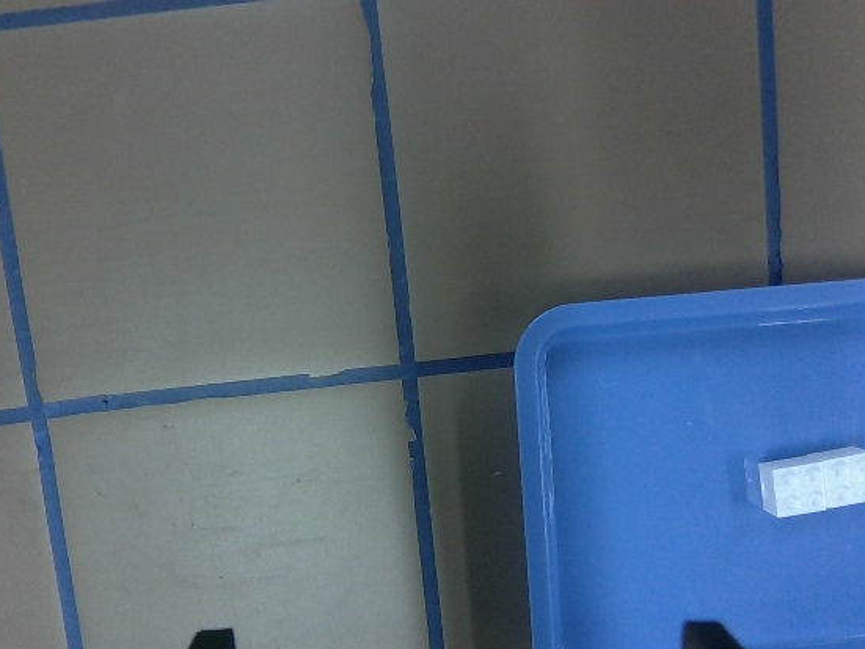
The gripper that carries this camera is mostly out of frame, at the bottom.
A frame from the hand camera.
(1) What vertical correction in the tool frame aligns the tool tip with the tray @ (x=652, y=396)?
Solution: 11 millimetres up
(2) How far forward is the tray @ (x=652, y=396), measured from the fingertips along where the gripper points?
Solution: 317 millimetres
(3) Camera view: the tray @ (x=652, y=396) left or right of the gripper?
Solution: right
